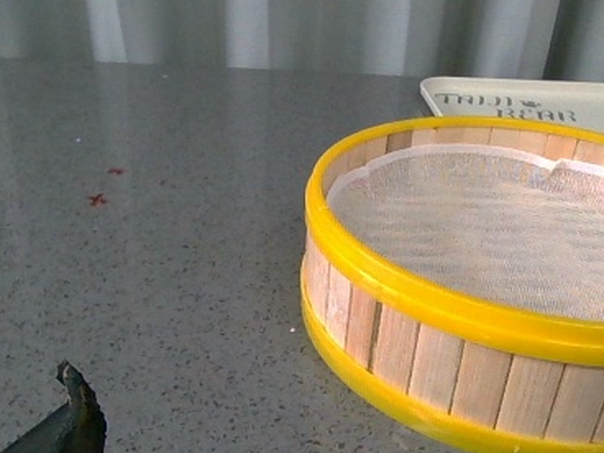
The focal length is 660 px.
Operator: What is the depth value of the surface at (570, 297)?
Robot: 30.1 centimeters
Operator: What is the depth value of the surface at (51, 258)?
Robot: 37.2 centimeters
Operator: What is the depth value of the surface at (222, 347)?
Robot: 30.5 centimeters
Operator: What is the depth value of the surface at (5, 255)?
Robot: 37.3 centimeters
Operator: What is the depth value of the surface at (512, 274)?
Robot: 31.8 centimeters
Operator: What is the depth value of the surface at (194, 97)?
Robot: 66.3 centimeters
